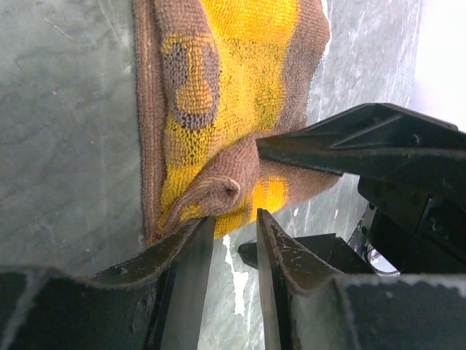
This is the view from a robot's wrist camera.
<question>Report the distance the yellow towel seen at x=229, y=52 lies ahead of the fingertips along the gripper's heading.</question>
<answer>4.9 cm</answer>
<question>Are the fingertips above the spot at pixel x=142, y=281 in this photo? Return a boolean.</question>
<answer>True</answer>
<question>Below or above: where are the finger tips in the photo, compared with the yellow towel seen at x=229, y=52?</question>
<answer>Below</answer>
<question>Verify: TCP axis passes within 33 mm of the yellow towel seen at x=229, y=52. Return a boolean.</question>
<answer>False</answer>
